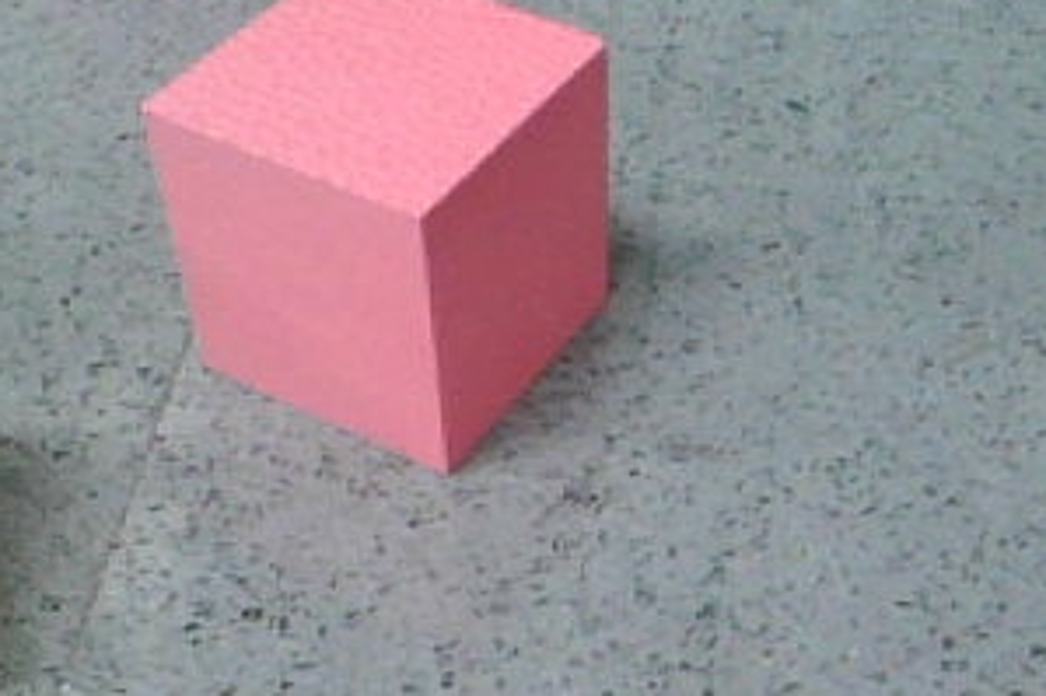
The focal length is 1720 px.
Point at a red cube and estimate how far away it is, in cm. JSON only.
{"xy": [383, 159], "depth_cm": 29.1}
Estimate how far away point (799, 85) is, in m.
0.41
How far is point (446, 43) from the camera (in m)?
0.31
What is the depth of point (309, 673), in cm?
29.5
